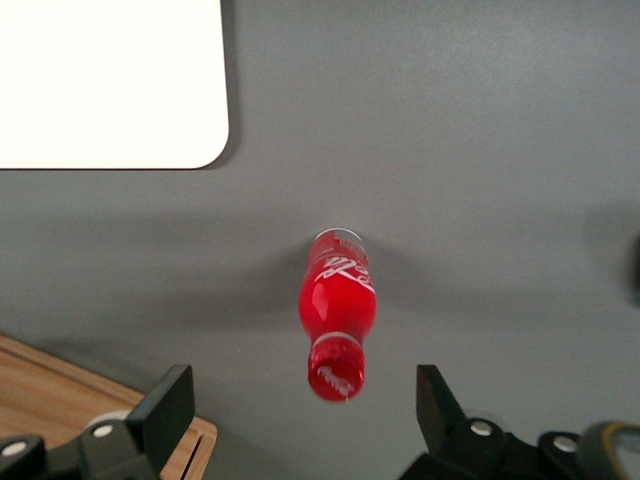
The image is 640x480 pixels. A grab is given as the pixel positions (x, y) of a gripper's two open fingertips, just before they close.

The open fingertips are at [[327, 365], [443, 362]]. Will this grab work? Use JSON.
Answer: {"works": false, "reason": "finger_hits_object"}

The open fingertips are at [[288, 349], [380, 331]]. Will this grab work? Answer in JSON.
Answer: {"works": true}

